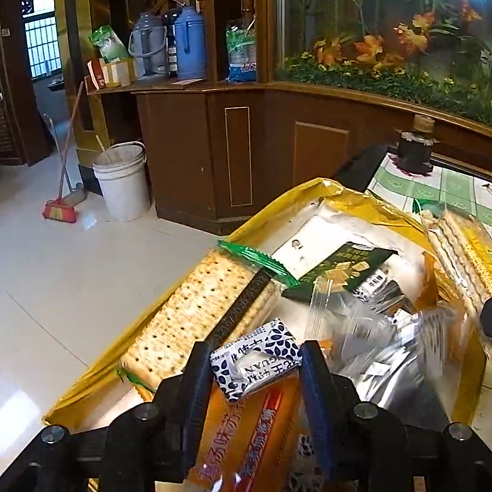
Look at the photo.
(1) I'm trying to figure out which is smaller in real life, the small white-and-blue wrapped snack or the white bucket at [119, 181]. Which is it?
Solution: the small white-and-blue wrapped snack
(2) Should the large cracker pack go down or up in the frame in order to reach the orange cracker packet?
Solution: down
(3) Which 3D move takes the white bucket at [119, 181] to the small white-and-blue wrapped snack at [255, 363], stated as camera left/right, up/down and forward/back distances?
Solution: right 73 cm, then down 50 cm, then back 148 cm
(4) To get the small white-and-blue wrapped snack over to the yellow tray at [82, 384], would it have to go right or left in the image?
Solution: left
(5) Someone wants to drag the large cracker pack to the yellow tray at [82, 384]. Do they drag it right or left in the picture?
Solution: left
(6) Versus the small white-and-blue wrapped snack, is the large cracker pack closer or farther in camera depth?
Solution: farther
